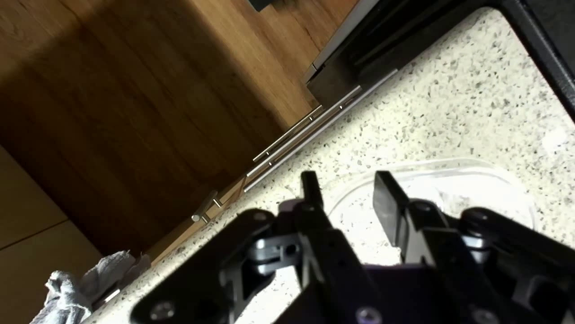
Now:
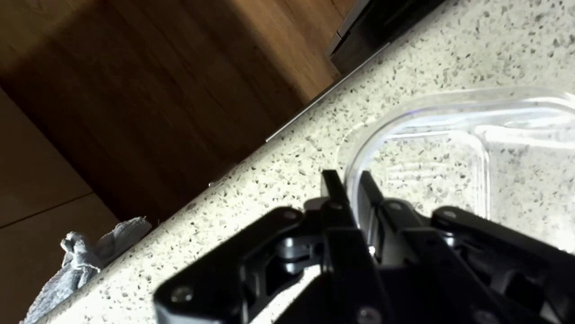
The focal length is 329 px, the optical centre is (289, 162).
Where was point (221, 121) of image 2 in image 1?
[200, 145]
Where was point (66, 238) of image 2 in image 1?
[52, 278]
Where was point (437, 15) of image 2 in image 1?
[396, 81]
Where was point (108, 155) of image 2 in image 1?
[85, 180]
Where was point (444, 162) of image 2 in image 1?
hidden
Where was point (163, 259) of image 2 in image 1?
hidden
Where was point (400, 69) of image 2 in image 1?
[366, 126]
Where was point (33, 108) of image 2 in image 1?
[6, 134]
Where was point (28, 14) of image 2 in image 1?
[3, 40]
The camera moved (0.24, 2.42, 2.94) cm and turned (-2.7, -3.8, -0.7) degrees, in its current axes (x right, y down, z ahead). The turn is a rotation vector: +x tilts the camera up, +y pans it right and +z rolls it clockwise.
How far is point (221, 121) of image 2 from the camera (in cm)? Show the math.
Same point in image 1: (200, 145)
Lens distortion: small
Corrected for the turn = (200, 145) rotated by (2.7, 3.8, 0.7) degrees = (223, 129)
Parallax in y = 129 − 121 = 8 px, too small to triangulate
Depth by eye ≈ 105.9 cm
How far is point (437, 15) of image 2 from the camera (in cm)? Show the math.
Same point in image 1: (396, 81)
Lens distortion: small
Corrected for the turn = (396, 81) rotated by (2.7, 3.8, 0.7) degrees = (423, 64)
Parallax in y = 64 − 15 = 49 px
Pixels from centre = 64 − 162 = -98 px
Depth = (focal length × move down − pixels from centre × move ahead) / parallax = (329 × 2.42 − (-98) × 2.94) / 49 = (796.18 − (-288.12)) / 49 = 1084.3 / 49 = 22.1 cm
